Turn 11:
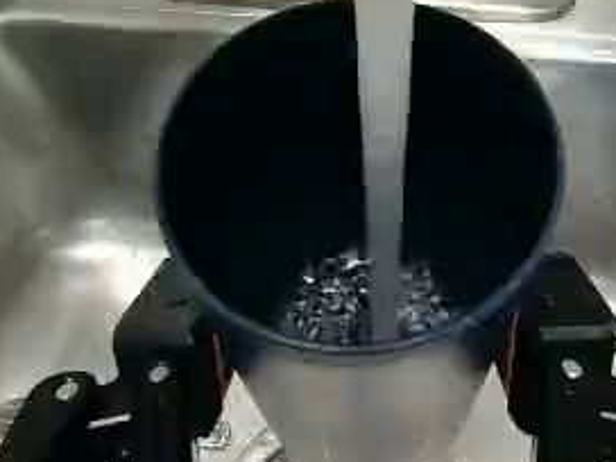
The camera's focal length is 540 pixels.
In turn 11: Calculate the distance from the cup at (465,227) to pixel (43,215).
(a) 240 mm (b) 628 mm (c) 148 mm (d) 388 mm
(d)
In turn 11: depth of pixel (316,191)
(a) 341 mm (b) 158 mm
(b)
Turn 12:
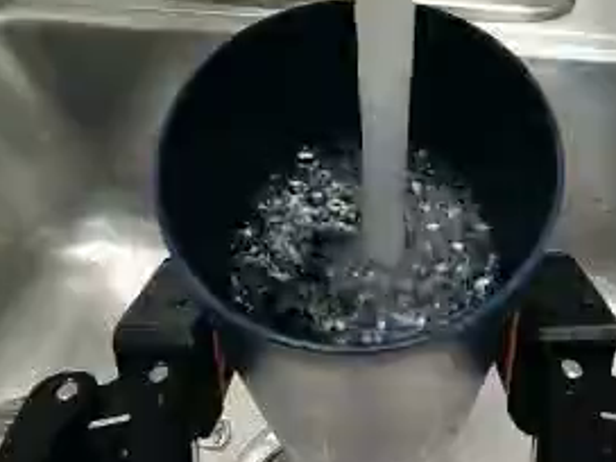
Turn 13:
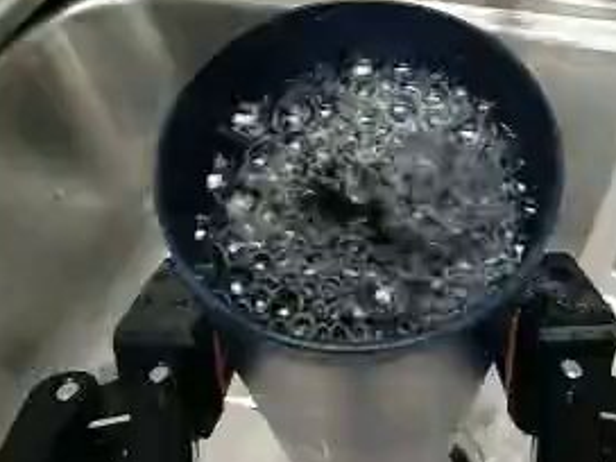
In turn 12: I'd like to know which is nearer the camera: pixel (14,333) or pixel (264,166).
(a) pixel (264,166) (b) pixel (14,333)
(a)
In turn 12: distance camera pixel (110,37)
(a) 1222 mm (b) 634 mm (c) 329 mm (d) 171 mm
(c)
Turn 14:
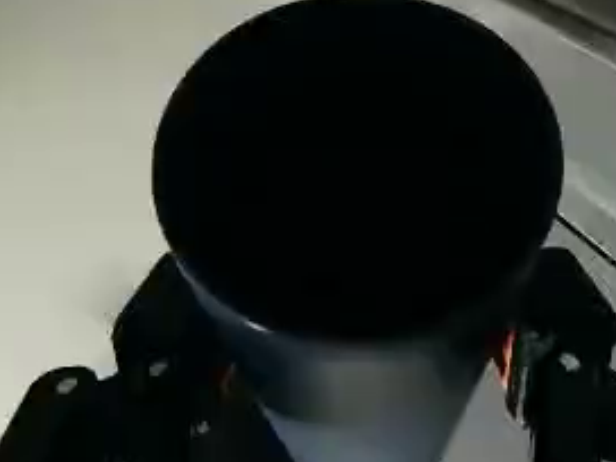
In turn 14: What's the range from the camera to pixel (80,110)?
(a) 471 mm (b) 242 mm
(a)
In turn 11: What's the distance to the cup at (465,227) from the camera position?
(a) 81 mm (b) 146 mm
(b)
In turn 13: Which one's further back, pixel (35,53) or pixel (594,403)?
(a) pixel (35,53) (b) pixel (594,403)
(a)
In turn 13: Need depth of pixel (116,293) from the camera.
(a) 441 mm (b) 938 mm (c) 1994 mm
(a)
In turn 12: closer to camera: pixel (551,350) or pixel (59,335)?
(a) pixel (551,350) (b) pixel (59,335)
(a)
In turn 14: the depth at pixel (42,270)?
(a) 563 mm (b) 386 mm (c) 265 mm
(a)
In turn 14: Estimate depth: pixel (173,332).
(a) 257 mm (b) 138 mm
(b)
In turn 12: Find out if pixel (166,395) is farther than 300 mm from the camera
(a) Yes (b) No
(b)
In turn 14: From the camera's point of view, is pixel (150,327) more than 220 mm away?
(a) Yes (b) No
(b)
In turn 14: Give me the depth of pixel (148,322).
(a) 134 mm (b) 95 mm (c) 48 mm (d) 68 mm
(a)
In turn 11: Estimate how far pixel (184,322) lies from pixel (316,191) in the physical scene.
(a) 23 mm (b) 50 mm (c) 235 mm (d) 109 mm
(b)
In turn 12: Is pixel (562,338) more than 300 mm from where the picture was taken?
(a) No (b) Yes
(a)
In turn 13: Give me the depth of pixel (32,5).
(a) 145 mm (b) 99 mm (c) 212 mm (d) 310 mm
(d)
